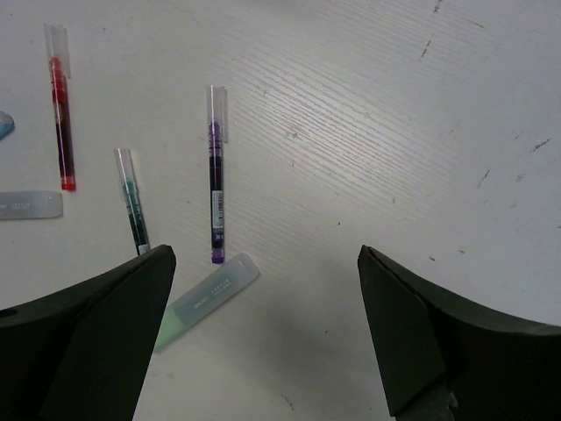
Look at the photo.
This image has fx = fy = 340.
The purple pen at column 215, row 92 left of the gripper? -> yes
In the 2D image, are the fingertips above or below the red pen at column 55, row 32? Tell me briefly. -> In the 2D image, the fingertips are below the red pen at column 55, row 32.
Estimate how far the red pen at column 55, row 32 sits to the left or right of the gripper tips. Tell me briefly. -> 7.5 in to the left, roughly.
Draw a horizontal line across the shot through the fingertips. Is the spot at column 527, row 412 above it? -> No.
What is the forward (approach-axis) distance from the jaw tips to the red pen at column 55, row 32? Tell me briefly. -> Approximately 8.9 in.
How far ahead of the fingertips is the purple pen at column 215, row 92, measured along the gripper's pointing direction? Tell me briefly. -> About 6.6 in.
